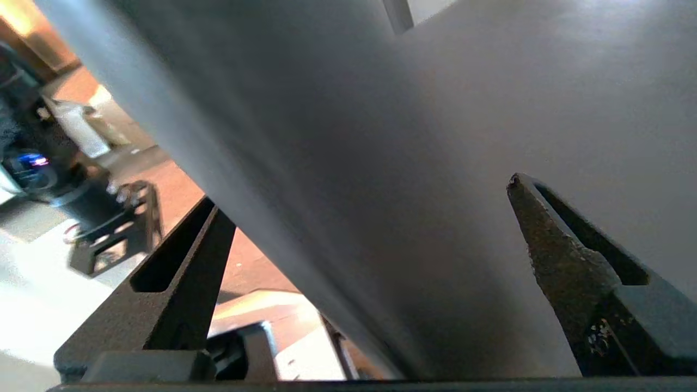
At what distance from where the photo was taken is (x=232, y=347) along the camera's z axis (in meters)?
0.612

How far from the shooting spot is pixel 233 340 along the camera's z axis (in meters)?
0.618
